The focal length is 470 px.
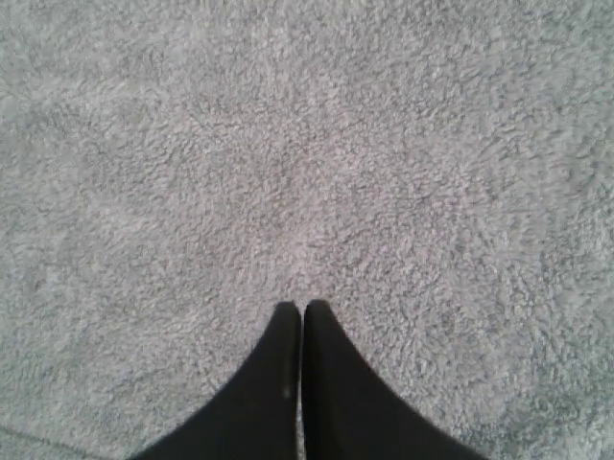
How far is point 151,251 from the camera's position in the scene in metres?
0.205

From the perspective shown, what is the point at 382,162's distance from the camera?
0.187 meters

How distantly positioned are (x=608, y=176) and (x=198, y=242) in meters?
0.161

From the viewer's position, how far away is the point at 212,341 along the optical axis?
204 mm

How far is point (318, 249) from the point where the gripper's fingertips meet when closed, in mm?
76

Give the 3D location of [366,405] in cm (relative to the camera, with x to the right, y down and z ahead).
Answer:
(0.9, 3.0, 7.3)

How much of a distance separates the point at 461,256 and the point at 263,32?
12.0 centimetres

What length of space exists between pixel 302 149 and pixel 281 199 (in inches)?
0.89

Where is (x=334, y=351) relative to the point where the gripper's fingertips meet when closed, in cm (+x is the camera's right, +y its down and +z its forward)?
(0.6, -0.5, -3.0)

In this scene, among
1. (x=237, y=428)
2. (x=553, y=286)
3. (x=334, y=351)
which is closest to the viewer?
(x=237, y=428)

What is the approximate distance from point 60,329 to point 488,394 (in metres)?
0.185

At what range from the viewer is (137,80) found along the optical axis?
0.659ft

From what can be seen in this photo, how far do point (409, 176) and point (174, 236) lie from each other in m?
0.101

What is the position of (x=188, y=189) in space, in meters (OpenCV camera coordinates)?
(-0.049, -0.008, 0.200)

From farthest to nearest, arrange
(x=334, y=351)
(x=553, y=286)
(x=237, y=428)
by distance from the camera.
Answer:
(x=553, y=286) → (x=334, y=351) → (x=237, y=428)

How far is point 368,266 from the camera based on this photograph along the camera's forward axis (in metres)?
0.193

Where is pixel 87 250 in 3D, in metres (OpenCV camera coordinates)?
(-0.096, 0.019, 0.210)

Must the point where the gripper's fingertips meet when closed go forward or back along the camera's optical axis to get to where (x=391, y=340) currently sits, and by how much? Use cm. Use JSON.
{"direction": "forward", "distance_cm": 7.3}

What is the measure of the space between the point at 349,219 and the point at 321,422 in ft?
0.409

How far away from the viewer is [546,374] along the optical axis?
0.597 feet

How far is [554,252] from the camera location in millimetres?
178

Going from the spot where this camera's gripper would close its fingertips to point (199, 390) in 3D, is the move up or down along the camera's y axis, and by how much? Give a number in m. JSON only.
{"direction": "down", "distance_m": 0.046}

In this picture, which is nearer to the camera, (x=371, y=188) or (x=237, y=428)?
(x=237, y=428)

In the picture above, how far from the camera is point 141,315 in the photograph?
8.14 inches

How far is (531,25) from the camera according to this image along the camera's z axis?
0.175 m

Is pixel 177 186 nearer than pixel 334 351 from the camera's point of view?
No

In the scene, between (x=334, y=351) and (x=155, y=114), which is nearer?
(x=334, y=351)
